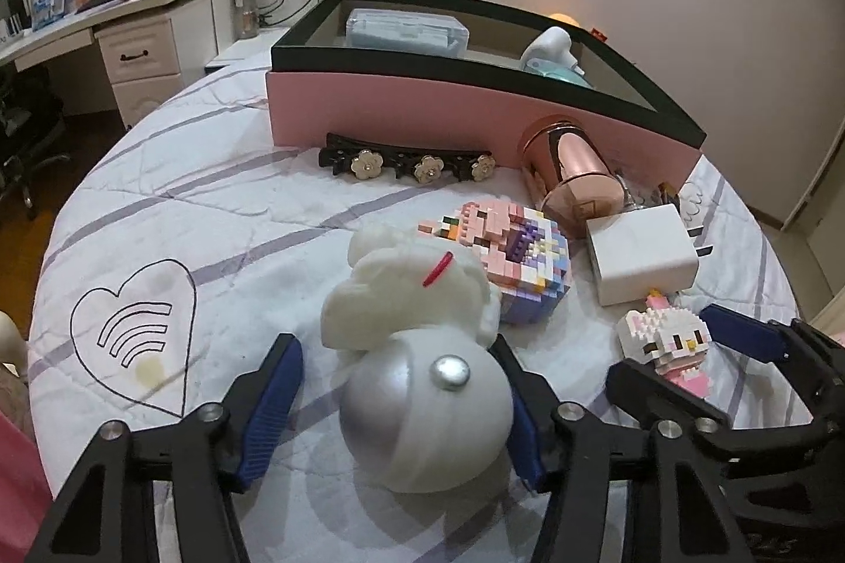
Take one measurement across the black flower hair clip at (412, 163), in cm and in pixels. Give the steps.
Actual size: about 9.1 cm
Edge pixels: (319, 153), (490, 172)
Size in pixels = sqrt((490 - 319)^2 + (172 - 153)^2) = 172 px
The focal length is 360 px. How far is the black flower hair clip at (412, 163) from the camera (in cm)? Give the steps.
Depth = focal length * actual size / size in pixels = 360 * 9.1 / 172 = 19.0 cm
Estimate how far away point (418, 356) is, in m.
0.073
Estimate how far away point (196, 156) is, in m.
0.178
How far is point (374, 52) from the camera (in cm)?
15.6
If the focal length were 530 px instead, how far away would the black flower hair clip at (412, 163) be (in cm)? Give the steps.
Depth = focal length * actual size / size in pixels = 530 * 9.1 / 172 = 28.0 cm
